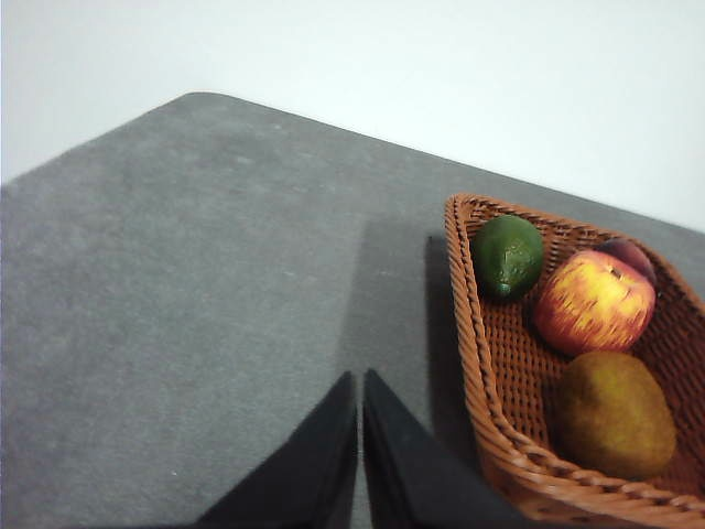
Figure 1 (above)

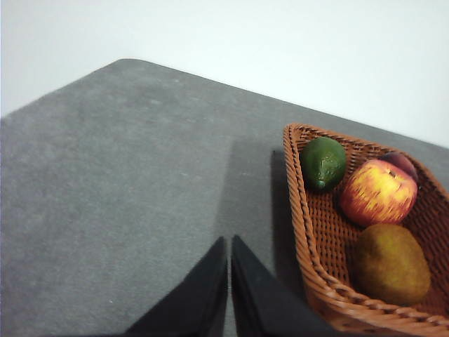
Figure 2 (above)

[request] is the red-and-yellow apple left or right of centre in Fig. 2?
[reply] right
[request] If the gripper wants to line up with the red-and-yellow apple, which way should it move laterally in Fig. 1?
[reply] right
